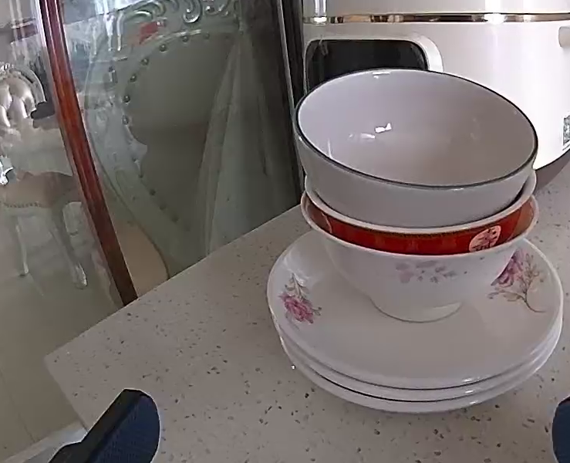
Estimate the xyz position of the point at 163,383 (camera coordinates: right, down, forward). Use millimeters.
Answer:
(-67, 80, 240)

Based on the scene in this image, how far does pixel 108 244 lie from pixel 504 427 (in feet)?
1.223

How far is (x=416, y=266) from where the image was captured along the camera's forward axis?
17.4 centimetres

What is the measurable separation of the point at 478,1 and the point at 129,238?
0.383 m

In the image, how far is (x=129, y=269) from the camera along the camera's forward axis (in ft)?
1.542

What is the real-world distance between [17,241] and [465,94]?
388mm

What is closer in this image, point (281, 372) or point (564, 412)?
point (564, 412)

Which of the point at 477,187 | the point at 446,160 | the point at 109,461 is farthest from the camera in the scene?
the point at 446,160

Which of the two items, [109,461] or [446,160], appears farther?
[446,160]

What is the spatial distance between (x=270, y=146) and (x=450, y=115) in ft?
1.471

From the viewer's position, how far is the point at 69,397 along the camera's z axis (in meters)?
0.238

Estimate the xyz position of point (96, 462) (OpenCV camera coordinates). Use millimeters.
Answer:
(-38, 43, 79)

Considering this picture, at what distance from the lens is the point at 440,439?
182 millimetres

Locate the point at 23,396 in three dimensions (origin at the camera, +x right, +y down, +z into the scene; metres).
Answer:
(-0.281, 0.165, 0.423)

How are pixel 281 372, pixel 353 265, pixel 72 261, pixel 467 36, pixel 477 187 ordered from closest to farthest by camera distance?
pixel 477 187, pixel 353 265, pixel 281 372, pixel 467 36, pixel 72 261

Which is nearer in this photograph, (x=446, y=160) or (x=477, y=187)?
(x=477, y=187)

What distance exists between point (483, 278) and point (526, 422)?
2.72 inches

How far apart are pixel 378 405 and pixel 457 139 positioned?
127 millimetres

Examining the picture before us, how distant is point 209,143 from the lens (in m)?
0.563

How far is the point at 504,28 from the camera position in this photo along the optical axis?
0.259 metres

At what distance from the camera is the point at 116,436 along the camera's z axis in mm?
87

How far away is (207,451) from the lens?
0.197m

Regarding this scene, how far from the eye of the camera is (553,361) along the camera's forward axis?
20.4cm
